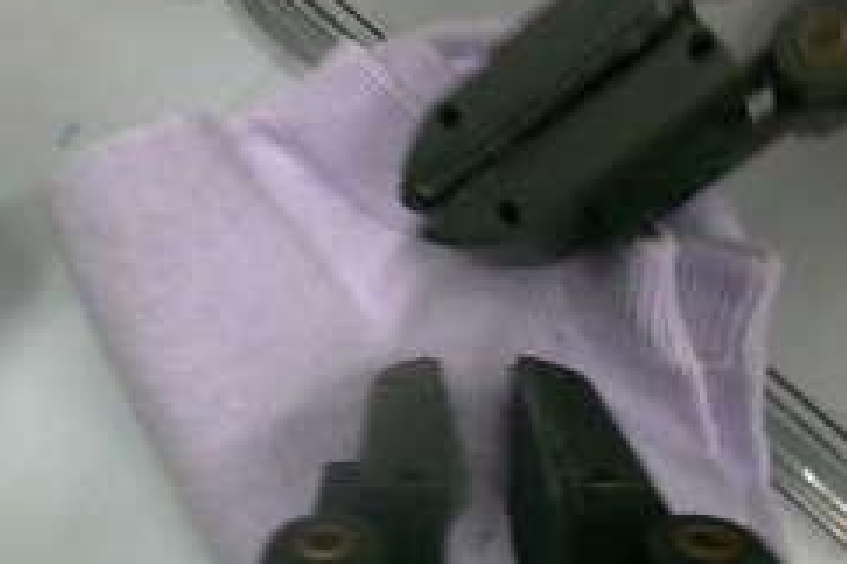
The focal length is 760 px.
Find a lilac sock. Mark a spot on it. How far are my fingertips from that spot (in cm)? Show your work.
Where the fingertips would meet: pixel (468, 425), depth ≈ 11.4 cm
Lilac sock: pixel (362, 285), depth ≈ 9.4 cm
Forward = object depth - fingertip depth = 9.4 - 11.4 = -2.0 cm
Right of the fingertips ≈ -1.5 cm
Down from the fingertips ≈ -1.8 cm
Straight-line distance = √(forward² + right² + down²) = √((-2.0)² + (-1.5)² + (-1.8)²) = 3.1 cm
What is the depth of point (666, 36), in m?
0.083
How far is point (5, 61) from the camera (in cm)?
12.1
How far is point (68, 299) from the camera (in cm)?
11.4
